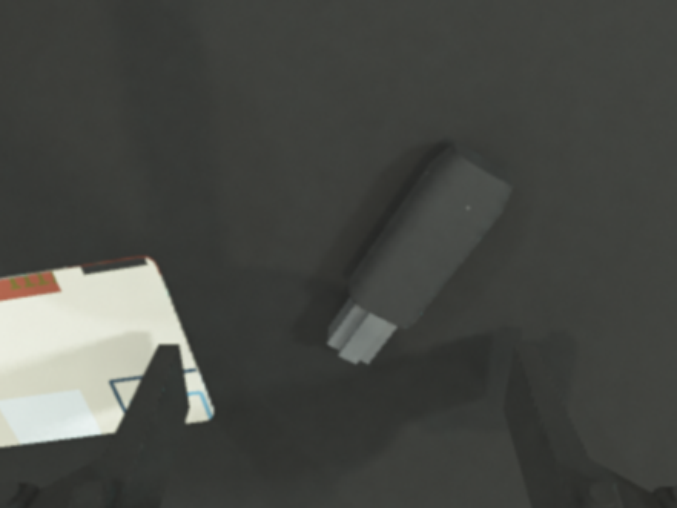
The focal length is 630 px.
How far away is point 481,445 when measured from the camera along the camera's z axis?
18.0 centimetres

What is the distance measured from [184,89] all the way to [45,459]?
12.5cm

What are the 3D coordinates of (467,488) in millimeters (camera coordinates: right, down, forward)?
(39, 70, 189)

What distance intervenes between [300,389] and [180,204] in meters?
0.061

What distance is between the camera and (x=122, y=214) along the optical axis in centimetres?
14.7

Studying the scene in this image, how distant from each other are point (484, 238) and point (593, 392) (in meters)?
0.058

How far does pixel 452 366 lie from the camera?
16.6cm

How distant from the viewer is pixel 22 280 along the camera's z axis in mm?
157

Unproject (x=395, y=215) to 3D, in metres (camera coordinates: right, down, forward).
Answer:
(0.013, -0.009, 0.139)

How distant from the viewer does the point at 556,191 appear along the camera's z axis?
140 mm

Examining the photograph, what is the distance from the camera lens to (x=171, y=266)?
0.154 meters

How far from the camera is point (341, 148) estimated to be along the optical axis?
0.450 ft

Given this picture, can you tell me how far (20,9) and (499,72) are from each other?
0.321ft

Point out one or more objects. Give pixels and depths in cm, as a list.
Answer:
- card (26,353): 16.9 cm

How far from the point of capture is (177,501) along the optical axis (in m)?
0.197
